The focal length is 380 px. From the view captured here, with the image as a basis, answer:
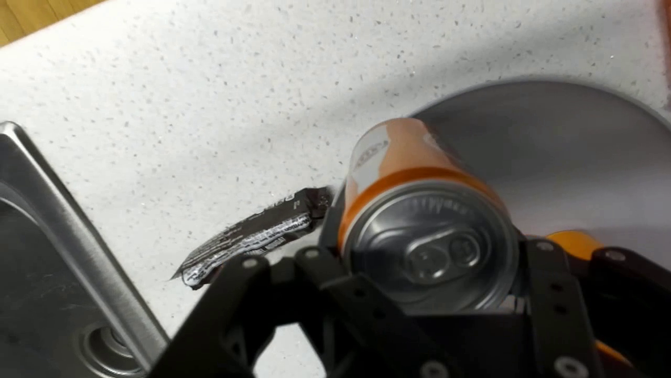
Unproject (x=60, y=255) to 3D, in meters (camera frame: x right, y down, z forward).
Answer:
(-0.237, 0.061, 0.326)

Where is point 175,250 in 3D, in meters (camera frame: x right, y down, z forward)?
(-0.134, 0.054, 0.313)

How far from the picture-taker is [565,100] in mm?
238

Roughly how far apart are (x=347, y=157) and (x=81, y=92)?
190 mm

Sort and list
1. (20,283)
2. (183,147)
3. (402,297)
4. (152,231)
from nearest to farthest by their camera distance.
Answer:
(402,297)
(183,147)
(152,231)
(20,283)

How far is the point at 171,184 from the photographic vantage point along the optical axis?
0.289m

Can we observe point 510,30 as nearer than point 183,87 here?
Yes

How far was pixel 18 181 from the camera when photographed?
0.295m

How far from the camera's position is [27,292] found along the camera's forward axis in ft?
1.699

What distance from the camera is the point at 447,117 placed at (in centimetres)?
24.9

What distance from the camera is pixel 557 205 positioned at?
10.64 inches

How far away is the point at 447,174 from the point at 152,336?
13.40 inches

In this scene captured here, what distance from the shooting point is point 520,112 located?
0.804ft

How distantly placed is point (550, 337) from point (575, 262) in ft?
0.182

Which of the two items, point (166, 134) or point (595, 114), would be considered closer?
point (595, 114)

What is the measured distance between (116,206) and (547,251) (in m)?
0.301

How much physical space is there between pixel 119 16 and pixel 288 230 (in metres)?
0.175

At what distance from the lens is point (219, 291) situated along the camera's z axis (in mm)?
104

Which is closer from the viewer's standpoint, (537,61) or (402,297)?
(402,297)

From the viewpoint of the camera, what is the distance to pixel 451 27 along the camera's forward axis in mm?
232

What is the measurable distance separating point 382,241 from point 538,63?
7.04 inches

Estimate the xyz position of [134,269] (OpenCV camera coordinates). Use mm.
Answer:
(-173, 72, 324)

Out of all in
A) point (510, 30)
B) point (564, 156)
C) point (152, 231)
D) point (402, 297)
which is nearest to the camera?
point (402, 297)
